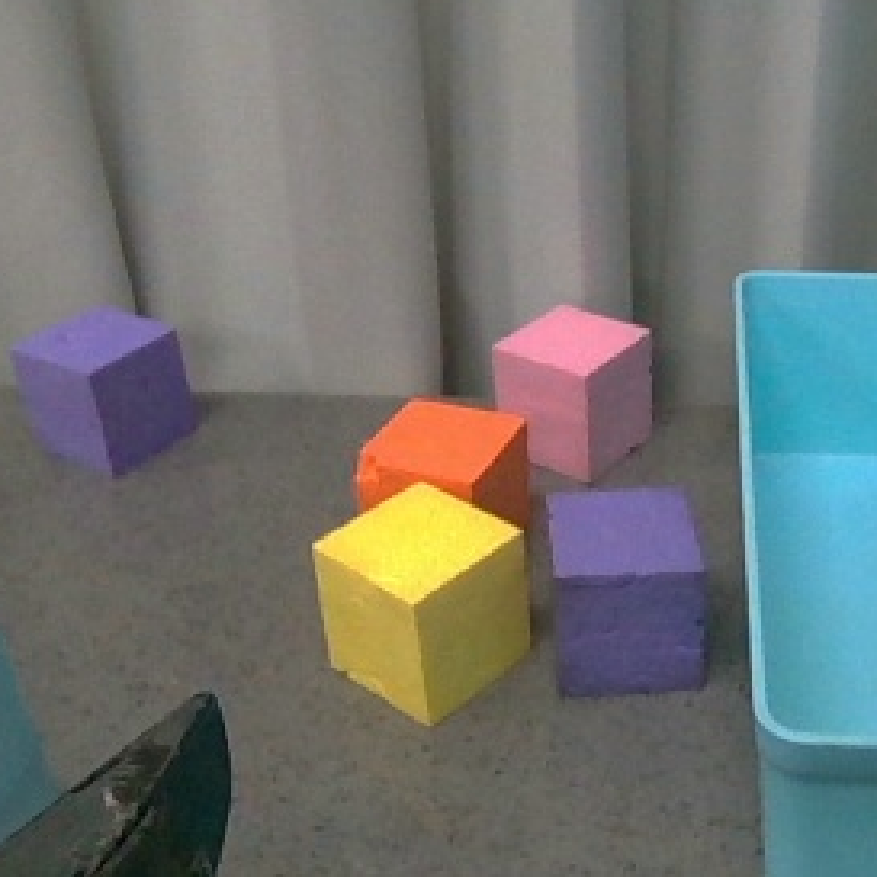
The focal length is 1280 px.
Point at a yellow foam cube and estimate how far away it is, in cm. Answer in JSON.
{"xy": [419, 579], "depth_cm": 47.5}
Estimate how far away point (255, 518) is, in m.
0.623
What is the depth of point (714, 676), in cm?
52.0
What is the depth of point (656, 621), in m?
0.496
